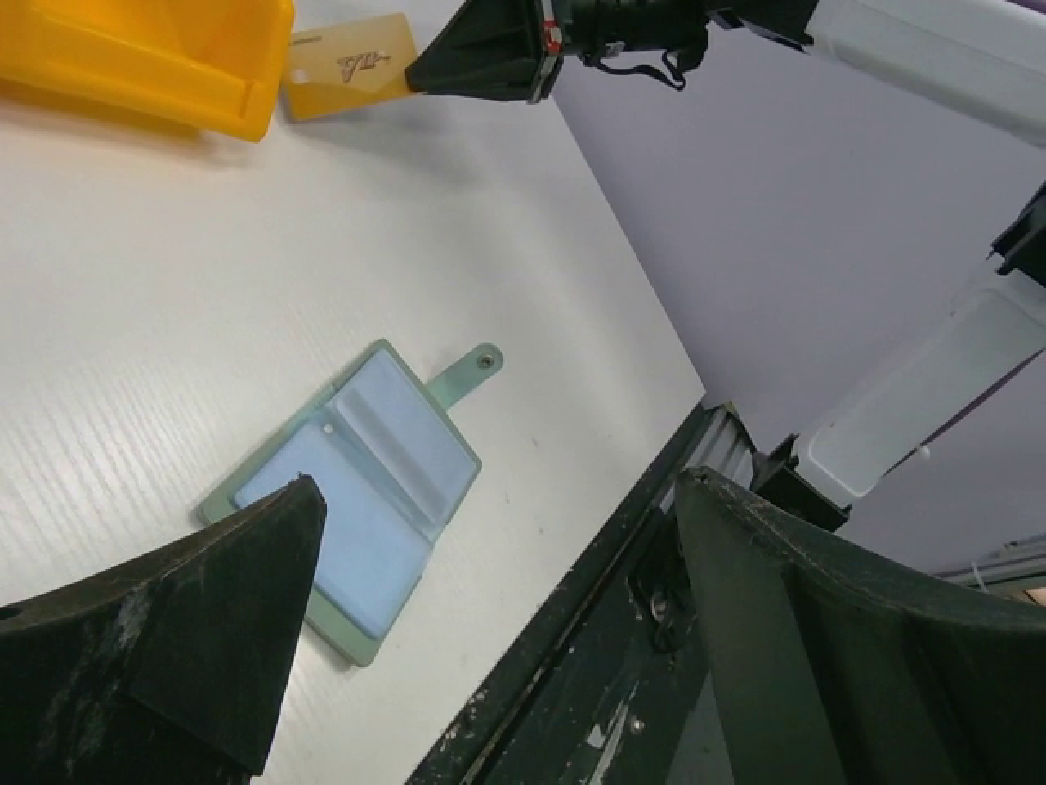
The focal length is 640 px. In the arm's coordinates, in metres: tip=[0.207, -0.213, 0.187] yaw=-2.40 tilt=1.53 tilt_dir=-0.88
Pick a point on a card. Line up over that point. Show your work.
Card: at (347, 66)
Spot straight below the gripper: (175, 630)
Offset right in the image ≈ -0.024 m, ignoring height (the point only appears right of the landing spot because of the viewpoint)
Offset up in the image ≈ 0.329 m
Image right, in the arm's axes = (cos(yaw), sin(yaw)) = (cos(-2.40), sin(-2.40)) = (-0.737, -0.675)
Image up, in the arm's axes = (-sin(yaw), cos(yaw)) = (0.675, -0.737)
Move = offset right · image right + offset up · image up = -0.024 · (-0.737, -0.675) + 0.329 · (0.675, -0.737) = (0.240, -0.226) m
New position = tip + move = (0.207, -0.213) + (0.240, -0.226) = (0.447, -0.439) m
Length of the move = √(0.240² + (-0.226)²) = 0.330 m
Lined up already (within 0.02 m)? 0.330 ≥ 0.02, so no
